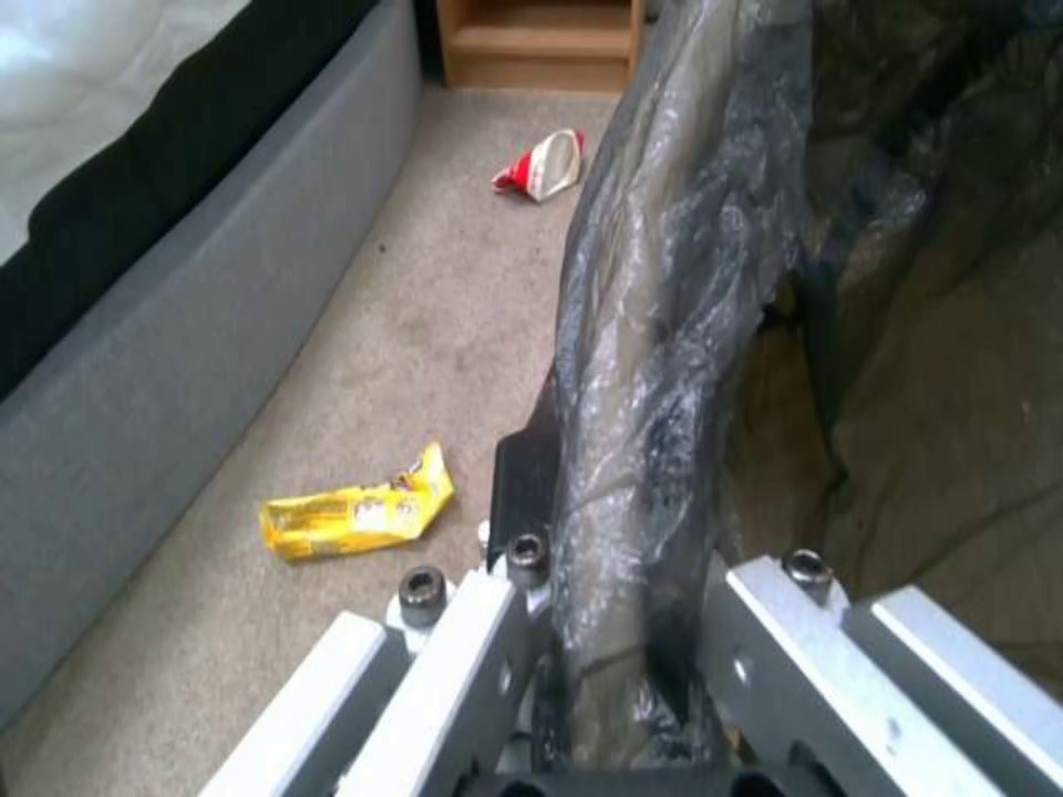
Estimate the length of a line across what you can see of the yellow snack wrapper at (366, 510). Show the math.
True size ≈ 19.0 cm
Edges: (268, 545), (451, 481)
Size in the image = √((451 - 268)² + (545 - 481)²) = 194 px
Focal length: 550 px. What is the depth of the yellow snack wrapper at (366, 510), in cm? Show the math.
Distance from the camera = focal length × true size / size in the image = 550 × 19.0 / 194 = 53.9 cm
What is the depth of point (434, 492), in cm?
57.4
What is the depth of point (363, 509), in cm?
57.0
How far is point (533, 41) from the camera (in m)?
1.131
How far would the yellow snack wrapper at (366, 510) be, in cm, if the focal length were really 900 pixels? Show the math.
Distance from the camera = focal length × true size / size in the image = 900 × 19.0 / 194 = 88.1 cm
